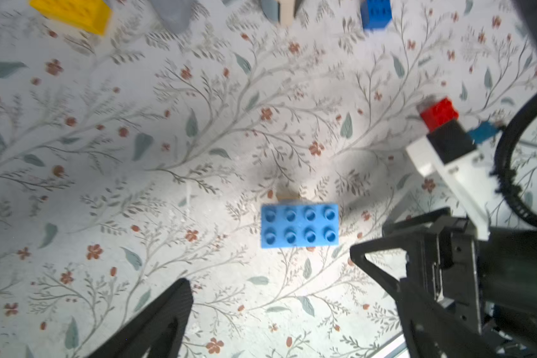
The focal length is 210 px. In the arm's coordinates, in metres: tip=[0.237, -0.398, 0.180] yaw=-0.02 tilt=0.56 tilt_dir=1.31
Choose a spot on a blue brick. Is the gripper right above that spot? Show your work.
Blue brick: pixel (293, 225)
Spot straight below the gripper: (278, 243)
Error right in the picture ≈ 0.012 m
Error up in the picture ≈ 0.013 m
Picture right, in the arm's axes = (cos(yaw), sin(yaw)) = (cos(-0.02), sin(-0.02)) = (1.000, -0.020)
Picture up, in the arm's axes = (-sin(yaw), cos(yaw)) = (0.020, 1.000)
Move = error right × picture right + error up × picture up = 0.012 × (1.000, -0.020) + 0.013 × (0.020, 1.000) = (0.012, 0.013) m
Target = tip + move = (0.237, -0.398) + (0.012, 0.013) = (0.249, -0.385) m
Distance to move = √(0.012² + 0.013²) = 0.018 m
Lined up (within 0.02 m)? 0.018 < 0.02, so yes
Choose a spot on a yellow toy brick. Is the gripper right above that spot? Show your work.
Yellow toy brick: pixel (65, 4)
Spot straight below the gripper: (278, 243)
Error right in the picture ≈ -0.226 m
Error up in the picture ≈ 0.228 m
Picture right, in the arm's axes = (cos(yaw), sin(yaw)) = (cos(-0.02), sin(-0.02)) = (1.000, -0.020)
Picture up, in the arm's axes = (-sin(yaw), cos(yaw)) = (0.020, 1.000)
Move = error right × picture right + error up × picture up = -0.226 × (1.000, -0.020) + 0.228 × (0.020, 1.000) = (-0.221, 0.233) m
Target = tip + move = (0.237, -0.398) + (-0.221, 0.233) = (0.016, -0.165) m
Distance to move = √((-0.221)² + 0.233²) = 0.321 m
Lined up (within 0.02 m)? 0.321 ≥ 0.02, so no
